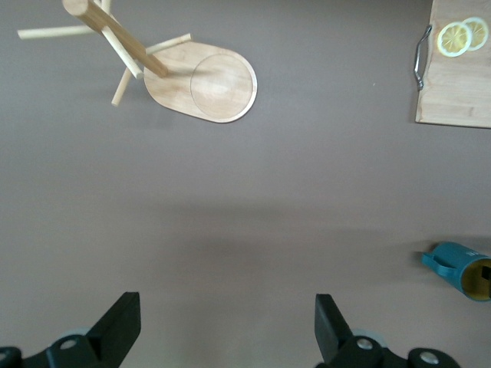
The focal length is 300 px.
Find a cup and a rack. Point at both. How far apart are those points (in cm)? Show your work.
Cup: pixel (459, 269), depth: about 51.8 cm
Rack: pixel (203, 85), depth: about 57.0 cm
Gap across the image: about 57.0 cm
Depth gap = 57.0 - 51.8 = 5.2 cm
Total distance = sqrt(gap across the image^2 + depth gap^2) = sqrt(57.0^2 + 5.2^2) = 57.2 cm
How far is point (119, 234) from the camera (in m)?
0.624
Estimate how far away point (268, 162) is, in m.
0.599
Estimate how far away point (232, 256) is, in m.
0.630
